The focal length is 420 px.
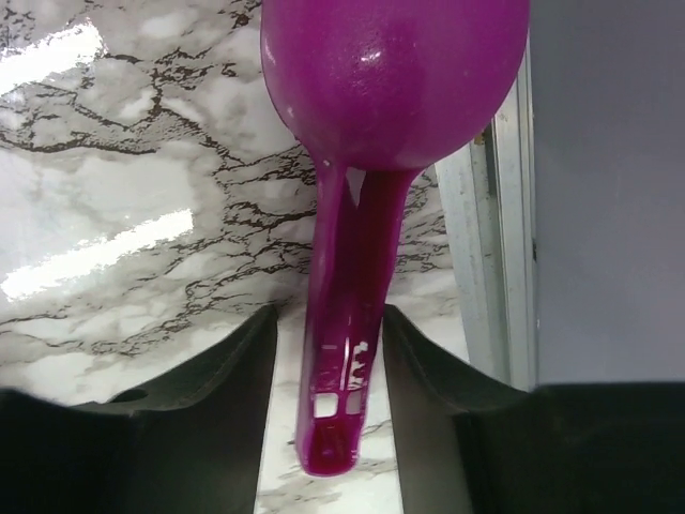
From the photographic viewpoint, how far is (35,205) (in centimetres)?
11.8

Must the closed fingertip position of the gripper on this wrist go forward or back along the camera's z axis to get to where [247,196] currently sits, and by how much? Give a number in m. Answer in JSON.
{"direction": "back", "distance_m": 0.020}

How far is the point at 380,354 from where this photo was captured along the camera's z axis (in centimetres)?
17.5

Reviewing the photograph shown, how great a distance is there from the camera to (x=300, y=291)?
15.1cm

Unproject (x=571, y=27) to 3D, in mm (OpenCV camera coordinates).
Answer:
(68, -70, 125)

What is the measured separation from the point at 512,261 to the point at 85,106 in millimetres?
158

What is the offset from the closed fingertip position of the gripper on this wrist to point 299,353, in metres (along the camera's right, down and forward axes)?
(-0.012, 0.018, 0.017)

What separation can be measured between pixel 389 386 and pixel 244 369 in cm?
4.9

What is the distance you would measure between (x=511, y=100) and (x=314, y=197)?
0.072 meters

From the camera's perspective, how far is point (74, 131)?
11.0 cm

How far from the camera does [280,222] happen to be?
0.135 meters

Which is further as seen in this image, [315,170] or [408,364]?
[315,170]

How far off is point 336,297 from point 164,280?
2.29 inches

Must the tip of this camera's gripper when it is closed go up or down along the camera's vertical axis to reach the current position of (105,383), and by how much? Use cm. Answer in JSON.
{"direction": "down", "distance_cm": 2.7}

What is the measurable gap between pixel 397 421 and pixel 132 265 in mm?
94

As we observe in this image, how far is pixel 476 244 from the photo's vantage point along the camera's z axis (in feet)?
0.524

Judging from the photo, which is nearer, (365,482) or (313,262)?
(313,262)

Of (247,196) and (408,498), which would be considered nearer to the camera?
(408,498)

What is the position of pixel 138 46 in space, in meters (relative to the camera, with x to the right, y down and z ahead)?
(-0.051, -0.053, 0.103)

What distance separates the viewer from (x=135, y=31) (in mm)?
102

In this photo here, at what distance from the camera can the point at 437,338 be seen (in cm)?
17.6

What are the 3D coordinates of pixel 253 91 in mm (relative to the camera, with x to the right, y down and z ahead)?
(-25, -46, 114)

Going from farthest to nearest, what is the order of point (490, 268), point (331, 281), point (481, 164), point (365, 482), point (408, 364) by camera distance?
1. point (365, 482)
2. point (490, 268)
3. point (481, 164)
4. point (331, 281)
5. point (408, 364)

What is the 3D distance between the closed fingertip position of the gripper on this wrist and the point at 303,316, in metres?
0.012

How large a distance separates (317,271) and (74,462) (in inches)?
3.36

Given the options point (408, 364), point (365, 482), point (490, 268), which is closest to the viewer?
point (408, 364)

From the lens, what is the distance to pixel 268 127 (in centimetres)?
11.9
